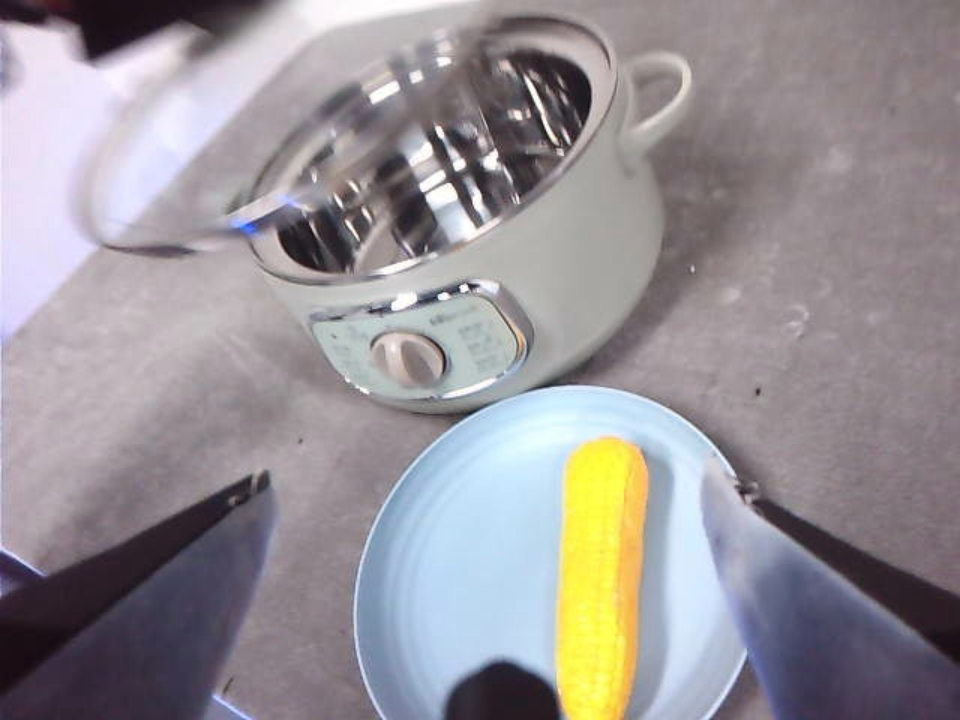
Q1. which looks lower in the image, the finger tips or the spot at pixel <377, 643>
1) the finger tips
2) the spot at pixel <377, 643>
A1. 2)

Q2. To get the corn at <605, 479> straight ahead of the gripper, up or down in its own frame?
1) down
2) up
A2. 1)

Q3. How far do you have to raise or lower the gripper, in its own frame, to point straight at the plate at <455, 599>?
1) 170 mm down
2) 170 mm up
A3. 1)

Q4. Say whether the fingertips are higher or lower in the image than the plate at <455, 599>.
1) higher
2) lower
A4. 1)

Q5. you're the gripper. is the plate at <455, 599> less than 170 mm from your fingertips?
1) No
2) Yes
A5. 1)

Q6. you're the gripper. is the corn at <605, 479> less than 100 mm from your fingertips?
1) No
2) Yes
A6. 1)

